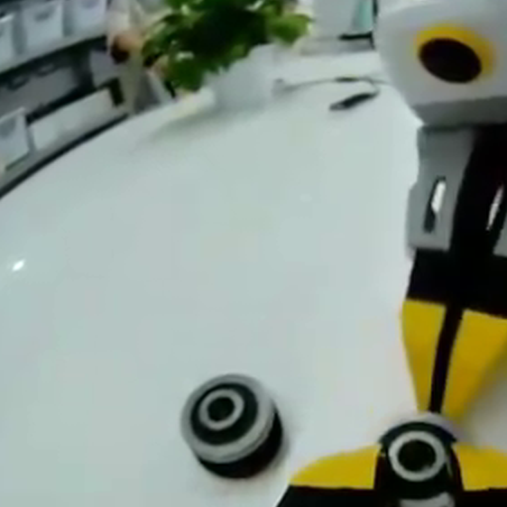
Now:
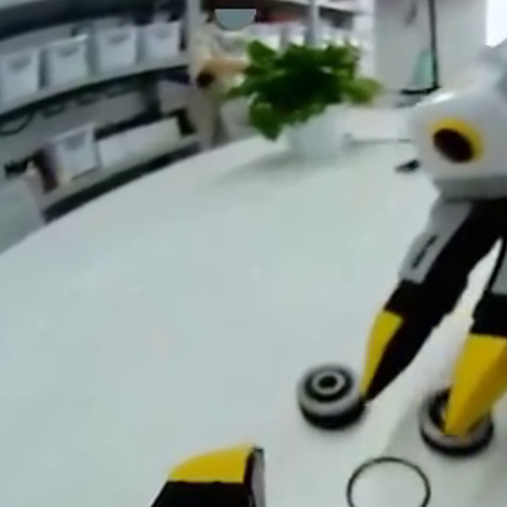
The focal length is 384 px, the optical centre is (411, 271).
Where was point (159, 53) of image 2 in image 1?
[87, 22]
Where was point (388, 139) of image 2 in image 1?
[323, 80]
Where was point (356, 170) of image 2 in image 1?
[286, 114]
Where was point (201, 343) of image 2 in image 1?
[85, 350]
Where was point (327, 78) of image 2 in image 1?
[252, 17]
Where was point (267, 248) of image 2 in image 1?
[174, 212]
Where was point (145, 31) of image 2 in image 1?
[71, 2]
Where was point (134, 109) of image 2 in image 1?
[66, 85]
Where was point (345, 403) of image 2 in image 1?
[247, 443]
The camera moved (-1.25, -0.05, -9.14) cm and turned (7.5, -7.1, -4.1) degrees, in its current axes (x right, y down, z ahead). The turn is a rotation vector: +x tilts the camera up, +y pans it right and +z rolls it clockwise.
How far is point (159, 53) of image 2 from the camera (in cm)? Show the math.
Same point in image 1: (87, 22)
Lens distortion: too large to triangulate
Depth by eye ≈ 166.6 cm
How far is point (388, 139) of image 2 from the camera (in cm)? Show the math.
Same point in image 1: (323, 80)
Lens distortion: too large to triangulate
Depth by eye ≈ 103.5 cm
